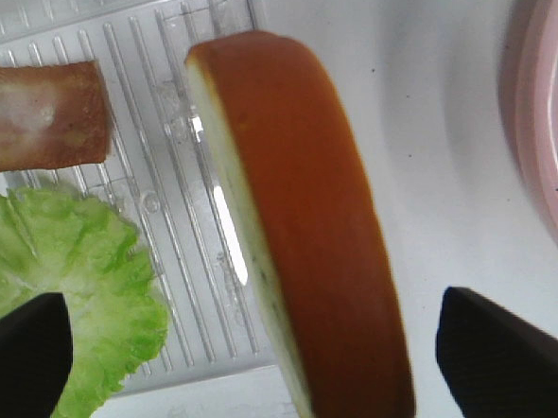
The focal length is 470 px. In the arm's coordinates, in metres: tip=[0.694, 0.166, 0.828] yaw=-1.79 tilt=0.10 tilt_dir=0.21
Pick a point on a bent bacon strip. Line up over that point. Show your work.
Bent bacon strip: pixel (25, 117)
Where the gripper would land: (258, 212)
Gap right in the image: about -0.100 m
Gap up in the image: about 0.040 m
Image right, in the arm's axes = (cos(yaw), sin(yaw)) = (cos(-1.79), sin(-1.79)) = (-0.217, -0.976)
Image up, in the arm's axes = (-sin(yaw), cos(yaw)) = (0.976, -0.217)
Move = gap right * image right + gap up * image up = -0.100 * (-0.217, -0.976) + 0.040 * (0.976, -0.217) = (0.061, 0.089) m
Target = tip + move = (0.694, 0.166) + (0.061, 0.089) = (0.755, 0.255) m
Length of the move = sqrt(0.061^2 + 0.089^2) = 0.108 m
Already lined up (within 0.02 m)? 0.108 >= 0.02, so no
